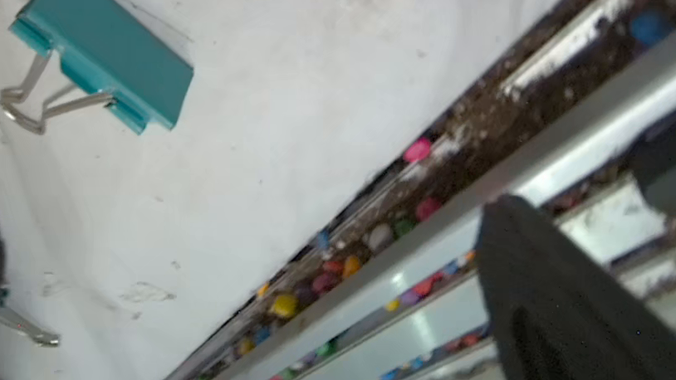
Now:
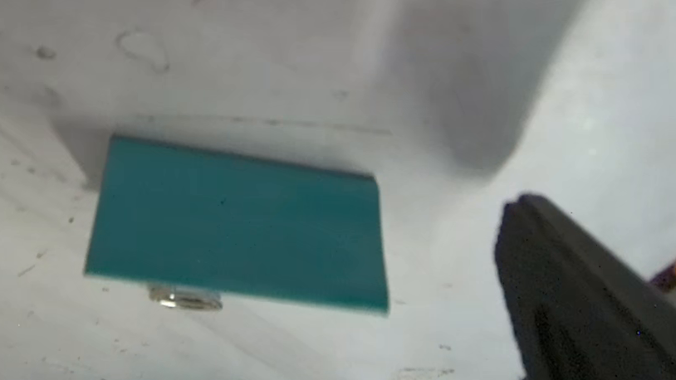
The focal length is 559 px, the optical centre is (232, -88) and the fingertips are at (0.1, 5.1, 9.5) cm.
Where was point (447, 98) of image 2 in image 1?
[230, 30]
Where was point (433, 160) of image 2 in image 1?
[213, 72]
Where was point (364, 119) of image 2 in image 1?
[183, 26]
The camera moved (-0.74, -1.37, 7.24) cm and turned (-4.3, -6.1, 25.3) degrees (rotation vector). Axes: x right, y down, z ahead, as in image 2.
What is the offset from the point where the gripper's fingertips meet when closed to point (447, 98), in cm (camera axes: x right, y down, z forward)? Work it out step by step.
In image 1: (230, 30)
Lens distortion: small
Corrected for the turn = (230, 30) rotated by (4.3, 6.1, -25.3) degrees = (329, -34)
Parallax in y = -34 - 98 = -132 px
Pixels from centre = -34 - (-88) = 54 px
Depth = (focal length * move down - pixels from centre * move ahead) / parallax = (559 * (-1.37) - 54 * 7.24) / (-132) = (-765.83 - 390.96) / (-132) = -1156.79 / (-132) = 8.8 cm
Right of the camera ~ 3.4 cm
Down from the camera ~ 2.7 cm
From the fingertips = (right, down, depth) - fingertips = (3.4, 2.7, 8.8) - (0.1, 5.1, 9.5) = (3.3, -2.4, -0.7) cm
Would closing now pinch that exact spot? no
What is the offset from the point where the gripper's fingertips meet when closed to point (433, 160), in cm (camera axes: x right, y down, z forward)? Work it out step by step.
In image 1: (213, 72)
Lens distortion: small
Corrected for the turn = (213, 72) rotated by (4.3, 6.1, -25.3) degrees = (331, 10)
Parallax in y = 10 - 160 = -150 px
Pixels from centre = 10 - (-88) = 98 px
Depth = (focal length * move down - pixels from centre * move ahead) / parallax = (559 * (-1.37) - 98 * 7.24) / (-150) = (-765.83 - 709.52) / (-150) = -1475.35 / (-150) = 9.8 cm
Right of the camera ~ 3.6 cm
Down from the camera ~ 4.1 cm
From the fingertips = (right, down, depth) - fingertips = (3.6, 4.1, 9.8) - (0.1, 5.1, 9.5) = (3.5, -1.0, 0.3) cm
Would closing now pinch that exact spot? maybe
